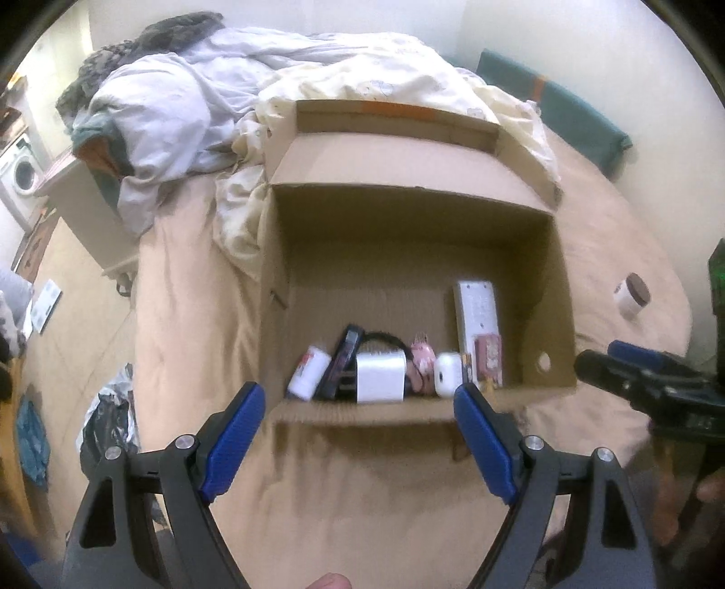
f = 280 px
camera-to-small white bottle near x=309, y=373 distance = 255 mm
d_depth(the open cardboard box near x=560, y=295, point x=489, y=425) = 150 mm
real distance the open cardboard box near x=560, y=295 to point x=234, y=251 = 374 mm
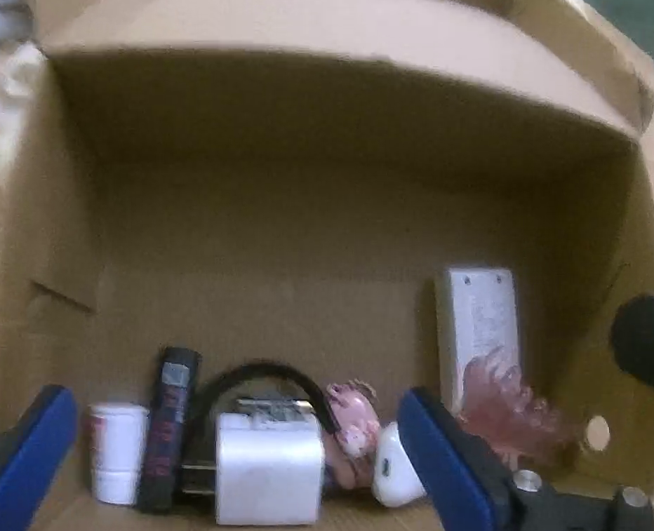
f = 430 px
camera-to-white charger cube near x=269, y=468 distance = 156 mm
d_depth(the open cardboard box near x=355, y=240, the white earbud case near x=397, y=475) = 61 mm
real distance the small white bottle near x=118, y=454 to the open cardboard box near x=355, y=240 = 164 mm
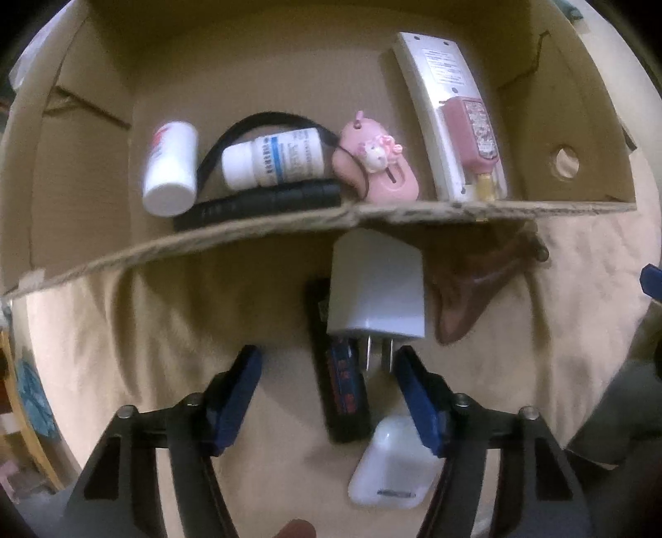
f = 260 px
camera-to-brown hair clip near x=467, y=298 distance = 122 mm
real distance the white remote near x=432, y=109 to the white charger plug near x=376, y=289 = 106 mm
